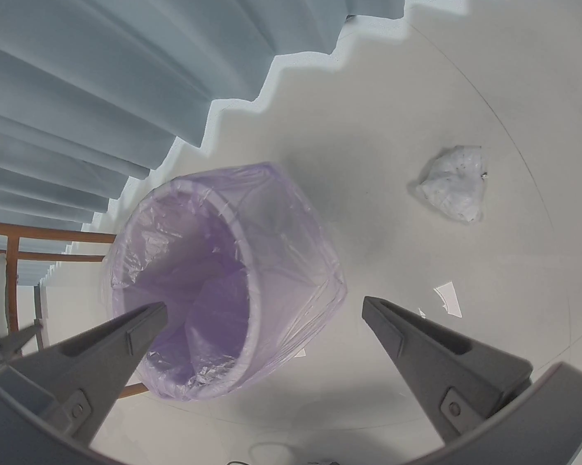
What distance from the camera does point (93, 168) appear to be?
1.611 ft

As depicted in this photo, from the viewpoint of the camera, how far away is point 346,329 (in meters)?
0.359

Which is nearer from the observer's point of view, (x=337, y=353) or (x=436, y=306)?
(x=436, y=306)

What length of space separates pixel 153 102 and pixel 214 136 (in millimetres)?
193

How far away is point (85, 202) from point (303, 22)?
912mm

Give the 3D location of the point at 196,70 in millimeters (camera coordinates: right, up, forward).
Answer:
(-201, 350, 351)

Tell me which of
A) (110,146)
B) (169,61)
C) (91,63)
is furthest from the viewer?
(110,146)

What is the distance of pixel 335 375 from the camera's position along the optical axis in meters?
0.358

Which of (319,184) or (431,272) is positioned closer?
(431,272)

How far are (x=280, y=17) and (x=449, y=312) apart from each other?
60.6 centimetres

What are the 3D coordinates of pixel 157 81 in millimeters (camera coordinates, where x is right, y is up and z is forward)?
(-286, 323, 336)

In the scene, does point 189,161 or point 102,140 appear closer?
point 102,140

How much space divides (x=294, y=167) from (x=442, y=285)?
33.8cm

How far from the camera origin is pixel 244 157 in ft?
1.535

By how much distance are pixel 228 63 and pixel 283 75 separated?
165 mm

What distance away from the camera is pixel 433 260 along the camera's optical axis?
312 mm

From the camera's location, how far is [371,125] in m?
0.358

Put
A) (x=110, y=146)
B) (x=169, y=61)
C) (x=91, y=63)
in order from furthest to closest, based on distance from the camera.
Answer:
(x=110, y=146) → (x=169, y=61) → (x=91, y=63)

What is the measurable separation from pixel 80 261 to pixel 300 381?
865mm

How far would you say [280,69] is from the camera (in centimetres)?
44.2

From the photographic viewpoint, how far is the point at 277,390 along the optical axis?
39.7 centimetres

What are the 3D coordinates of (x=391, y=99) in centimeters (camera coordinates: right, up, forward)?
(19.9, 24.4, 34.3)

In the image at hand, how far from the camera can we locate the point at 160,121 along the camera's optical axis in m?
0.369
